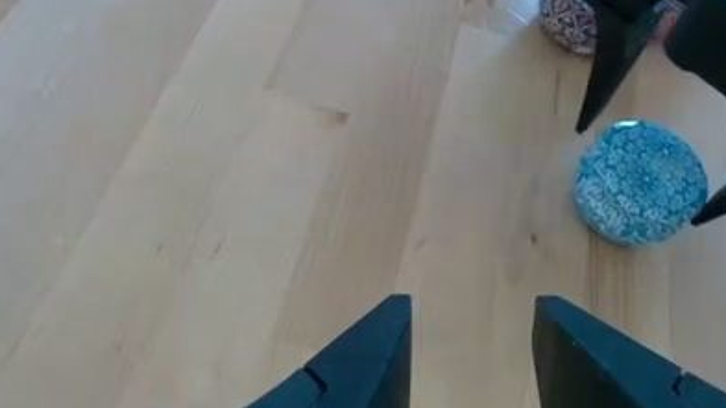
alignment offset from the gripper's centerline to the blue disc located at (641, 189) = right by 100 mm and down by 32 mm
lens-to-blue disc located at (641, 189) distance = 293 mm
